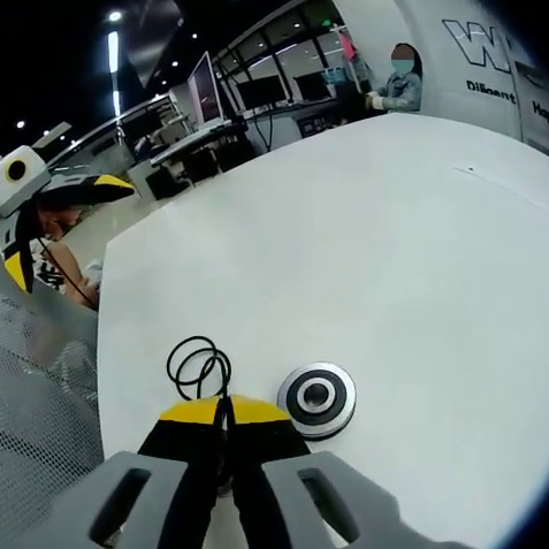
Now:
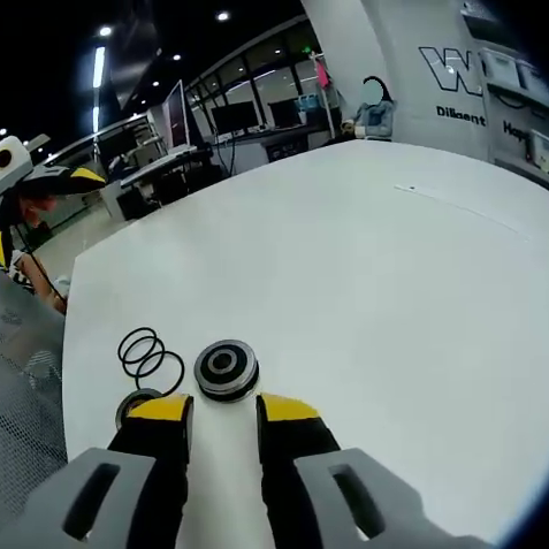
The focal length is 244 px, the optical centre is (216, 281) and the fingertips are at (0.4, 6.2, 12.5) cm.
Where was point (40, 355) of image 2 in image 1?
[72, 345]
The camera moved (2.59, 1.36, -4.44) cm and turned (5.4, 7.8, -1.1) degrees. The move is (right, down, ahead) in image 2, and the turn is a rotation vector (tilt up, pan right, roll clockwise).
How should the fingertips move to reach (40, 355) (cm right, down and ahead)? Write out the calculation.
Same point in image 1: (72, 345)
Lens distortion: too large to triangulate
Depth ≈ 23.4 cm
Right of the camera ≈ -21.8 cm
Down from the camera ≈ 9.1 cm
From the fingertips = (right, down, depth) − fingertips = (-21.8, 9.1, 23.4) − (0.4, 6.2, 12.5) = (-22.2, 2.9, 10.9) cm
Between the fingers? no
